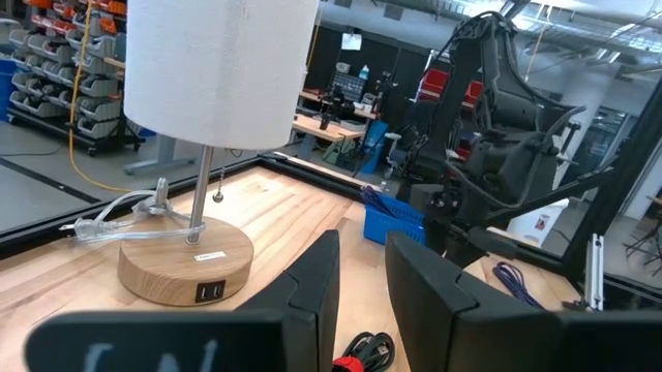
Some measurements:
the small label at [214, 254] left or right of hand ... Left
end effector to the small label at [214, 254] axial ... 225 millimetres
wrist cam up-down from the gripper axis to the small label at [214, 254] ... Down by 139 millimetres
